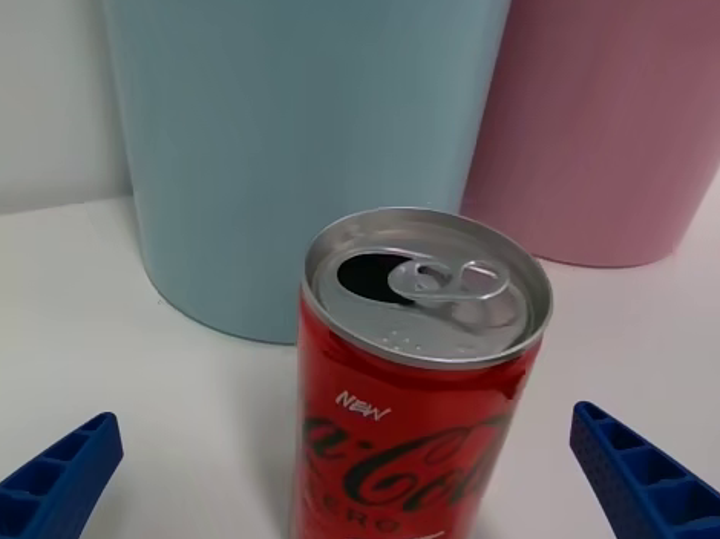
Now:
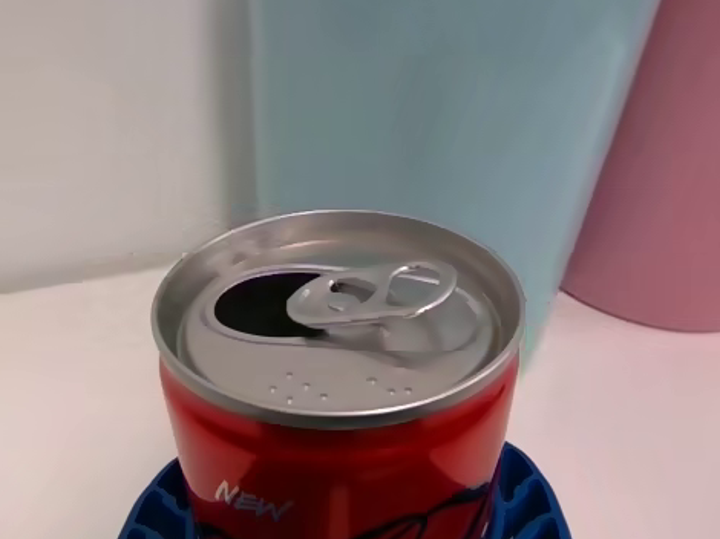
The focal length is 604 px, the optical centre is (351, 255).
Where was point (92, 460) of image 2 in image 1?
out of view
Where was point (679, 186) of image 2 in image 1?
[589, 100]
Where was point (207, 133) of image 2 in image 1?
[78, 48]
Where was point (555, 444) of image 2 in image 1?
hidden
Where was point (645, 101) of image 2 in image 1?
[551, 4]
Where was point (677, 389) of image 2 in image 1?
[588, 321]
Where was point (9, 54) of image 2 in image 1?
out of view
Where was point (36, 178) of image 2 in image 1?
out of view
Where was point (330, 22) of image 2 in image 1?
out of view
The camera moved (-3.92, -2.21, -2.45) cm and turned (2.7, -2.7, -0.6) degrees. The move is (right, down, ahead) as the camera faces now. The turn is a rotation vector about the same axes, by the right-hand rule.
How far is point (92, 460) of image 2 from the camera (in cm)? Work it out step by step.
Match in image 1: out of view, so can't triangulate
Depth by eye ~ 24.2 cm
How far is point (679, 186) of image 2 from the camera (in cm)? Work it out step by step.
Match in image 1: (589, 100)
Lens distortion: small
Without the rotation = (589, 100) rotated by (-2.7, 2.7, 0.6) degrees = (621, 130)
Disparity in x = 621 - 679 = -58 px
Pixels from centre = 621 - 351 = 270 px
Depth = (focal length * move right - pixels from centre * move ahead) / disparity = (604 * (-3.92) - 270 * (-2.45)) / (-58) = (-2367.68 - (-661.5)) / (-58) = -1706.18 / (-58) = 29.4 cm
